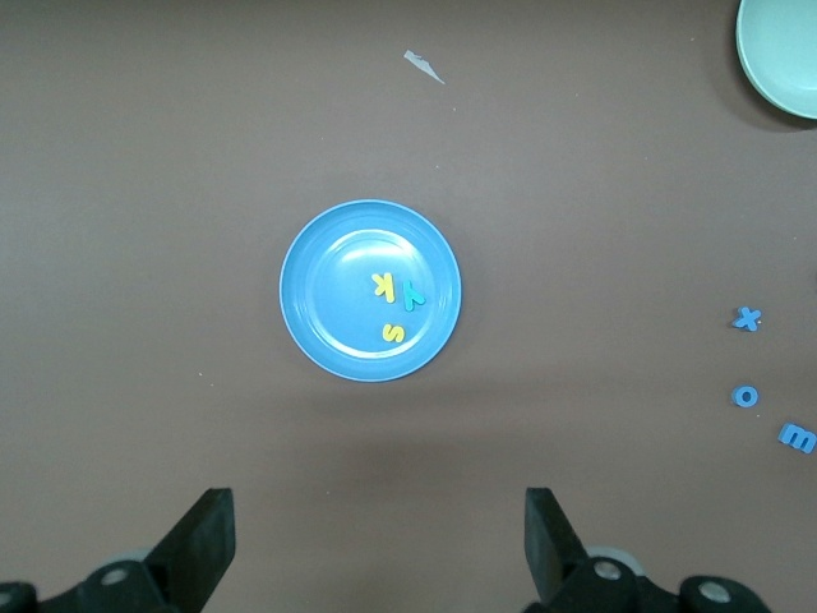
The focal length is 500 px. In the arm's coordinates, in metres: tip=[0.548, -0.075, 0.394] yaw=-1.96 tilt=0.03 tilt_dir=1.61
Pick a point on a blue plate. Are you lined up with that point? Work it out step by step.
Blue plate: pixel (370, 273)
Where the gripper would land: (413, 332)
Gap right in the picture: about -0.046 m
Gap up in the picture: about 0.065 m
Picture right, in the arm's axes = (cos(yaw), sin(yaw)) = (cos(-1.96), sin(-1.96)) = (-0.379, -0.925)
Picture up, in the arm's axes = (-sin(yaw), cos(yaw)) = (0.925, -0.379)
Move = gap right * picture right + gap up * picture up = -0.046 * (-0.379, -0.925) + 0.065 * (0.925, -0.379) = (0.078, 0.018) m
Target = tip + move = (0.548, -0.075) + (0.078, 0.018) = (0.626, -0.057) m
Distance to move = sqrt(0.078^2 + 0.018^2) = 0.080 m
Lined up (within 0.02 m)? 0.080 >= 0.02, so no
